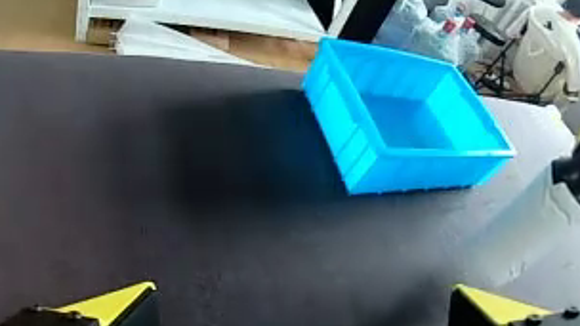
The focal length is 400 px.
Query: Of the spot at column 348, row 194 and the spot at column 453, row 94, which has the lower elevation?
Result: spot at column 348, row 194
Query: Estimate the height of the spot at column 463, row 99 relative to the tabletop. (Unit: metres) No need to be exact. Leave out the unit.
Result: 0.06
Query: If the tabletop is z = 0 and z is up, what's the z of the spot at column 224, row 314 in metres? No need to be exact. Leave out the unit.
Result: 0.00
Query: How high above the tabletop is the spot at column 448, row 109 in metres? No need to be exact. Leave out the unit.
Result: 0.03
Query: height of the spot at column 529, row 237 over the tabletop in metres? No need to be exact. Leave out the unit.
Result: 0.10
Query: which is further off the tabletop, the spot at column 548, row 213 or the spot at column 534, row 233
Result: spot at column 548, row 213
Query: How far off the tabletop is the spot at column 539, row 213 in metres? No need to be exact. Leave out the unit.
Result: 0.12
